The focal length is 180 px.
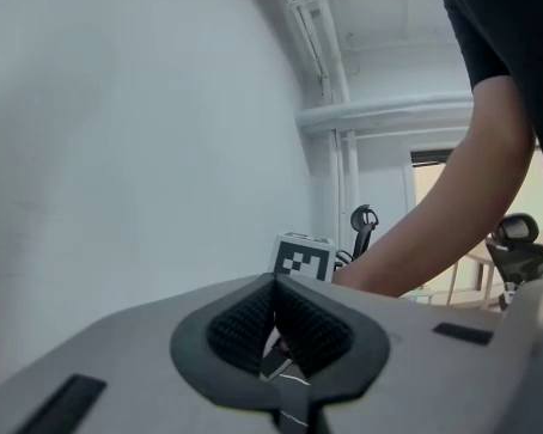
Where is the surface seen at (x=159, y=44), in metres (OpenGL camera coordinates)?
(-0.404, 0.588, -0.402)

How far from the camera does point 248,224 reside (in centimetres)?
98.0

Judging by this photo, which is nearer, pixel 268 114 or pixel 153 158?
pixel 153 158

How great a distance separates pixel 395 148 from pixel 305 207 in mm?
1213

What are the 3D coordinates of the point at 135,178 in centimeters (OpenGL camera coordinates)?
(-39.4, 9.9, -44.5)

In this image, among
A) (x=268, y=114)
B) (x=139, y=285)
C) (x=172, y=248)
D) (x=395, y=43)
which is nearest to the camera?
(x=139, y=285)

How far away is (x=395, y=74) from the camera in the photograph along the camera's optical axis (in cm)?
140.5

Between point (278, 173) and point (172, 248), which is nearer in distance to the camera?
point (172, 248)

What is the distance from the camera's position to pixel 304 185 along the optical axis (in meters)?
1.885

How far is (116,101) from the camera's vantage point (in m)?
0.348

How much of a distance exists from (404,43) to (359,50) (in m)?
0.609

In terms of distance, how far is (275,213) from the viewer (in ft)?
4.179

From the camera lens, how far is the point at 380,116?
1.393m

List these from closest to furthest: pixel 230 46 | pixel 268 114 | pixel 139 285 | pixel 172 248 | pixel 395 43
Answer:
1. pixel 139 285
2. pixel 172 248
3. pixel 230 46
4. pixel 268 114
5. pixel 395 43

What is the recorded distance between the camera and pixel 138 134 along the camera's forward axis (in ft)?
1.411

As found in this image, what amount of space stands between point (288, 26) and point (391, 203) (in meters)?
2.286

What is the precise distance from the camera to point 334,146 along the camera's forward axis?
5.823 feet

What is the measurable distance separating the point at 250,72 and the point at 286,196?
0.945m

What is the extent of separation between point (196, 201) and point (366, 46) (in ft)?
8.564

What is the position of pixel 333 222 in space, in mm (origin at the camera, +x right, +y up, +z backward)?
(648, -73, -1867)

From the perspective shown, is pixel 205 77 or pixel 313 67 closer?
pixel 205 77

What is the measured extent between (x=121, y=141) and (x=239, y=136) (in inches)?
23.28

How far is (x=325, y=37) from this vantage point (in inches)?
49.54
